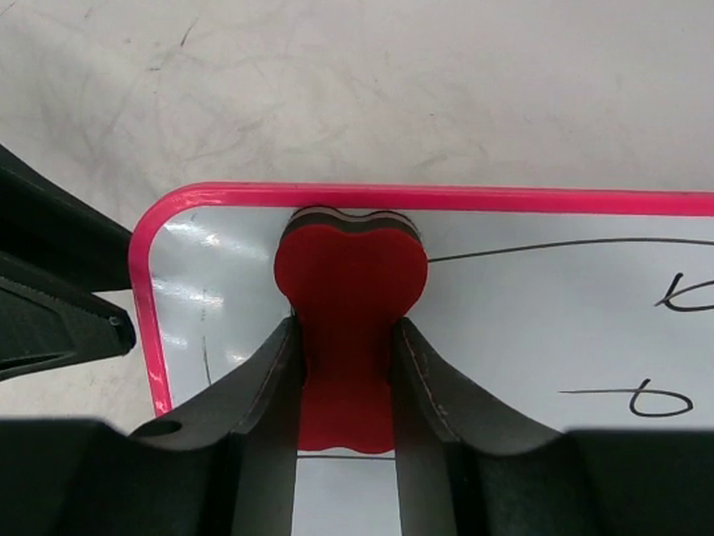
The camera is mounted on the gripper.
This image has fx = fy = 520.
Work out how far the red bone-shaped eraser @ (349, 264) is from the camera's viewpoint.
5.2 inches

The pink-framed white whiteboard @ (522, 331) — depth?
6.2 inches

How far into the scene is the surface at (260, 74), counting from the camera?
13.8 inches

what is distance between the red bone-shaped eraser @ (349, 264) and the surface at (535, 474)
3.6 inches

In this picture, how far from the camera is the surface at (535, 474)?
1.7 inches

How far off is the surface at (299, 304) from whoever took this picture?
5.3 inches

